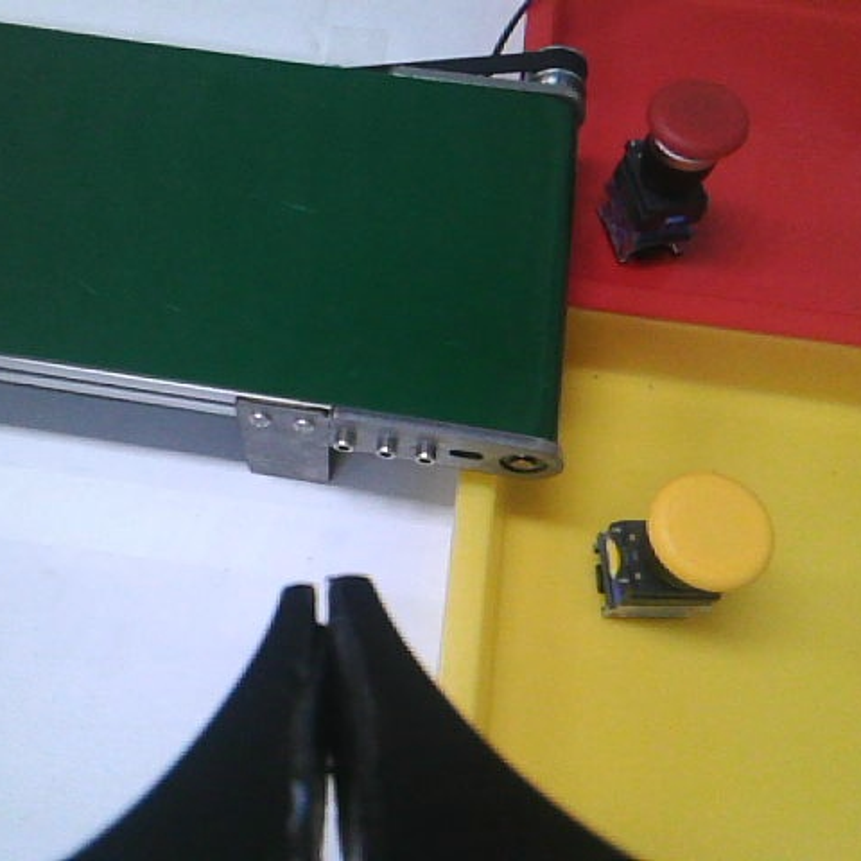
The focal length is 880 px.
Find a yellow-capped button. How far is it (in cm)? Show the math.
Pixel: (709, 528)
Endpoints: (670, 571), (750, 491)
Apparent size = √((750 - 670)² + (571 - 491)²) = 113 px
Physical size ≈ 3.7 cm
Depth = focal length × physical size / apparent size = 880 × 3.7 / 113 = 28.8 cm
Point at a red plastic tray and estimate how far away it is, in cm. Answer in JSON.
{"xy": [793, 255], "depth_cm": 40.6}
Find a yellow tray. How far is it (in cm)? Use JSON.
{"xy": [729, 734], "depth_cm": 32.3}
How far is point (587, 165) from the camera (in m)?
0.427
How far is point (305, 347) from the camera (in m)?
0.311
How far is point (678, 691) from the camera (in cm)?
33.0
